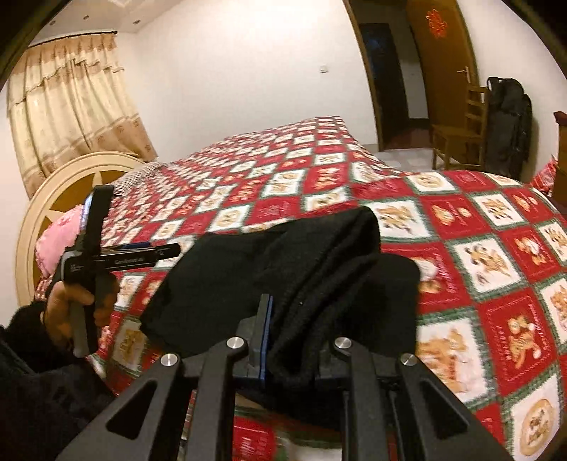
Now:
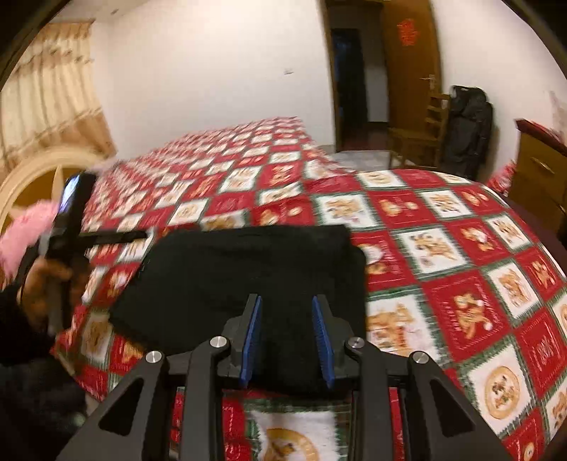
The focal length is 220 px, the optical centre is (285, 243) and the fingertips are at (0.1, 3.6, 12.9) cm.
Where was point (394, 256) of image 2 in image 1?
[449, 272]
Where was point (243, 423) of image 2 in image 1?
[273, 447]
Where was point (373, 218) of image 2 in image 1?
[426, 227]
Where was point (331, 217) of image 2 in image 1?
[382, 226]
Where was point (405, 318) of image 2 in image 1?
[458, 346]
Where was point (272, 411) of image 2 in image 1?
[306, 444]
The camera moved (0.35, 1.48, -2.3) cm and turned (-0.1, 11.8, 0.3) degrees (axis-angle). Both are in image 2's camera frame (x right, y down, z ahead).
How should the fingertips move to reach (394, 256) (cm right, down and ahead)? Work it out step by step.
In image 1: (449, 272)
Lens distortion: too large to triangulate
Estimated depth ~ 24.3 cm
Right of the camera ~ 13.4 cm
Down from the camera ~ 1.5 cm
Offset = (right, down, depth) - fingertips = (13.4, 1.5, 24.3) - (0.1, 3.6, 12.9) = (13.3, -2.1, 11.4) cm
If I closed now, would that point be between the fingertips? no
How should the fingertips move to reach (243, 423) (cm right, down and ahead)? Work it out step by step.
In image 1: (273, 447)
Lens distortion: too large to triangulate
Estimated depth ~ 13.7 cm
Right of the camera ~ -3.5 cm
Down from the camera ~ 15.2 cm
Offset = (right, down, depth) - fingertips = (-3.5, 15.2, 13.7) - (0.1, 3.6, 12.9) = (-3.6, 11.6, 0.8) cm
If I closed now, would that point be between the fingertips? no
